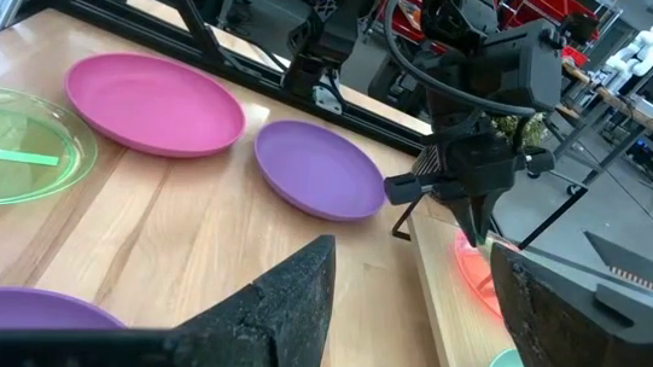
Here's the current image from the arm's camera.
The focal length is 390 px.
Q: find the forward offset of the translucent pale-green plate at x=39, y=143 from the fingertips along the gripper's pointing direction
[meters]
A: 0.259 meters from the fingertips.
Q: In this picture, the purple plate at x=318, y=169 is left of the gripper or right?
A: I'd say left.
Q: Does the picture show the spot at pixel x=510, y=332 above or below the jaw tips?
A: The spot at pixel x=510, y=332 appears below the jaw tips in the picture.
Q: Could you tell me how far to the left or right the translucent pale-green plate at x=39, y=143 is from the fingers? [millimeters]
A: About 322 millimeters left, I think.
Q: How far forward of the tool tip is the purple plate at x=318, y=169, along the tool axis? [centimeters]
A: Something like 42.4 centimeters.
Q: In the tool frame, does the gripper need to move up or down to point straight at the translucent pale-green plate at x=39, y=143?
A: Go down.
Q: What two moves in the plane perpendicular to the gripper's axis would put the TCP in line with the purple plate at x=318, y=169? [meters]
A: Move the gripper 0.083 meters left and 0.121 meters down.
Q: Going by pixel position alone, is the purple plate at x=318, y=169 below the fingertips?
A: No.
